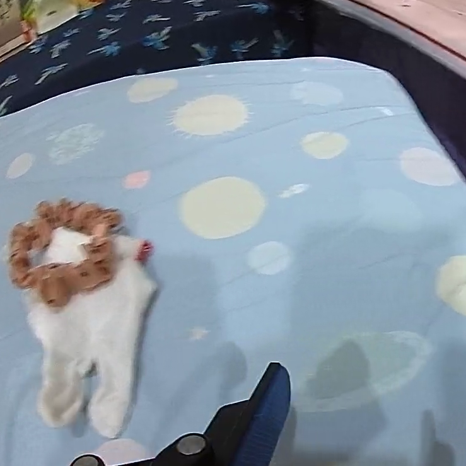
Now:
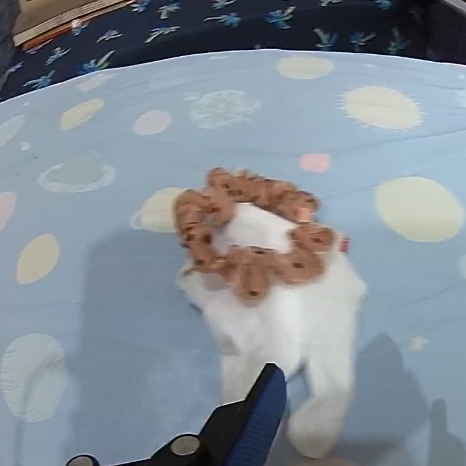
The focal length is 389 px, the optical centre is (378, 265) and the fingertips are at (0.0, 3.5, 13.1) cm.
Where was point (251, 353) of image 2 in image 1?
[56, 352]
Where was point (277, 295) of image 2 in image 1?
[75, 301]
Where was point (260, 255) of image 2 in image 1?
[54, 269]
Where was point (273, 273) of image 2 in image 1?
[69, 284]
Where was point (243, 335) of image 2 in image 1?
[49, 338]
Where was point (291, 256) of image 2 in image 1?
[79, 267]
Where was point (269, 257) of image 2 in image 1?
[62, 270]
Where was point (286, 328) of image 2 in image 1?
[82, 328]
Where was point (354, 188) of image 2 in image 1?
[164, 198]
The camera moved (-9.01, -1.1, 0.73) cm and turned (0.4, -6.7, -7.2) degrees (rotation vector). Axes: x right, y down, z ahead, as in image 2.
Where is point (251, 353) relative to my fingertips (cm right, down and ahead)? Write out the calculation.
Match in image 1: (56, 352)
Lens distortion: too large to triangulate
Estimated depth ≈ 14.1 cm
Right of the camera ≈ -4.9 cm
Down from the camera ≈ 3.4 cm
Offset = (right, down, depth) - fingertips = (-4.9, 3.4, 14.1) - (0.0, 3.5, 13.1) = (-4.9, -0.1, 1.0) cm
Is that point where the fingertips would close? maybe
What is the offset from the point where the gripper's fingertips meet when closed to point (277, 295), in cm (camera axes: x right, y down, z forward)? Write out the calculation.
Match in image 1: (75, 301)
Lens distortion: too large to triangulate
Estimated depth ≈ 15.6 cm
Right of the camera = (x - centre x) * depth / focal length = (277 - 378) * 15.6 / 389 = -4.1 cm
Down from the camera = (y - centre y) * depth / focal length = (295 - 265) * 15.6 / 389 = 1.2 cm
Offset = (right, down, depth) - fingertips = (-4.1, 1.2, 15.6) - (0.0, 3.5, 13.1) = (-4.1, -2.3, 2.5) cm
Is that point where the fingertips would close? no
